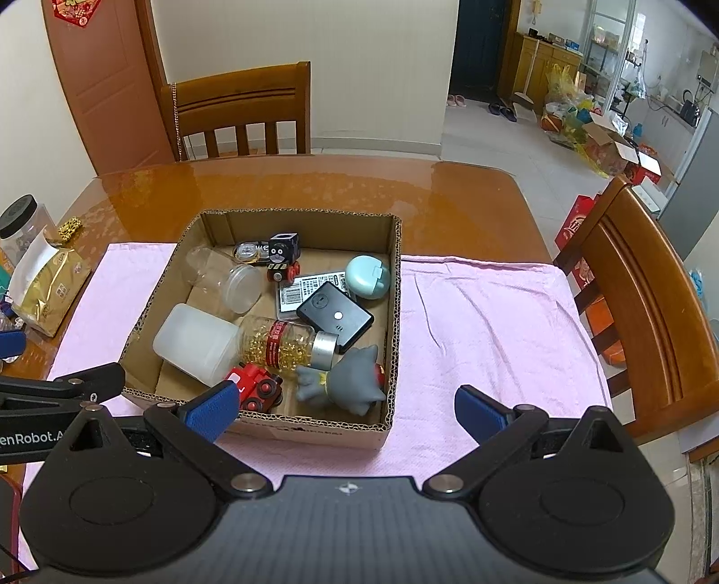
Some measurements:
1. Looking at this photo, what's the depth of the spot at pixel (505, 68)?
(A) 2.64 m
(B) 1.33 m
A
2. The spot at pixel (456, 81) and the spot at pixel (551, 385): which of them is farther from the lens?
(A) the spot at pixel (456, 81)
(B) the spot at pixel (551, 385)
A
3. Between the spot at pixel (388, 88) and the spot at pixel (527, 78), which is at greater depth?
(A) the spot at pixel (388, 88)
(B) the spot at pixel (527, 78)
B
4. Where along the depth axis is the spot at pixel (317, 399), counting from the camera?
(A) 0.27 m
(B) 0.13 m
A
5. Report the depth value at the spot at pixel (477, 131).
(A) 2.32 m
(B) 1.06 m
(C) 0.49 m
A
6. Calculate the distance from the spot at pixel (551, 385) to the spot at pixel (388, 88).
(A) 1.97 m
(B) 1.36 m
A
7. Tell me the distance between the spot at pixel (505, 68) and the spot at pixel (317, 399).
(A) 3.97 m
(B) 7.19 m
A
8. Give me the direct distance from the spot at pixel (477, 131) to the spot at pixel (527, 78).
(A) 1.24 m
(B) 0.72 m
A
